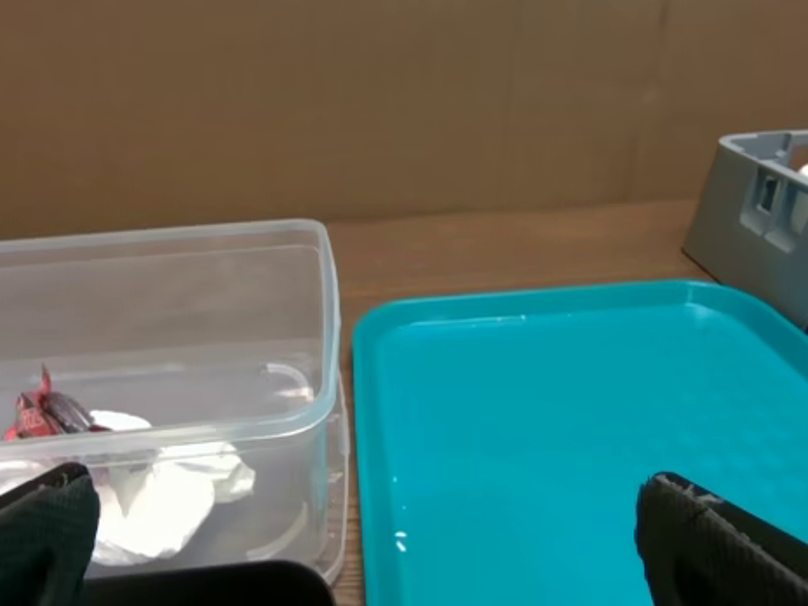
Prompt: How far forward along the gripper's axis does the teal tray at (540, 396) sit relative to the gripper's fingertips?
A. 22.2 cm
B. 11.0 cm
Response: A. 22.2 cm

Prompt: The gripper must shift which way to line up with the teal tray at (540, 396), left or right?
A. left
B. right
Response: B. right

